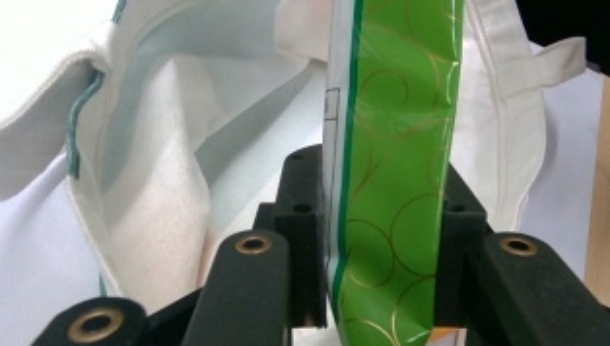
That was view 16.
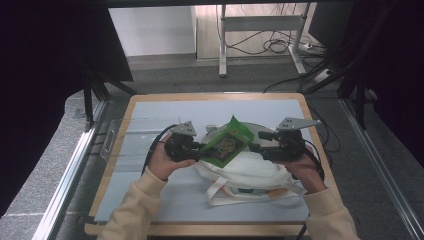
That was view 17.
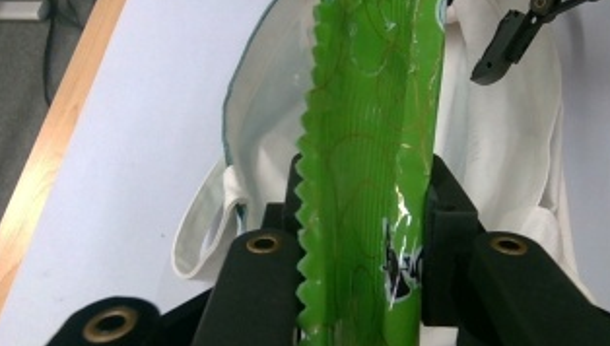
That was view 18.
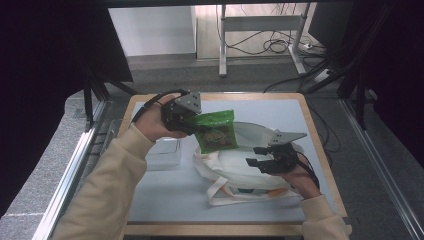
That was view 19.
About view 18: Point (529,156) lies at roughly 28.3 cm from the camera.
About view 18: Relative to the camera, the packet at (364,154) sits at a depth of 8.7 cm.
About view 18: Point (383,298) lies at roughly 8.4 cm from the camera.
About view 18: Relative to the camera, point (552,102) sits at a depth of 27.5 cm.
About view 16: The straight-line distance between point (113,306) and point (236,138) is 23.0 cm.
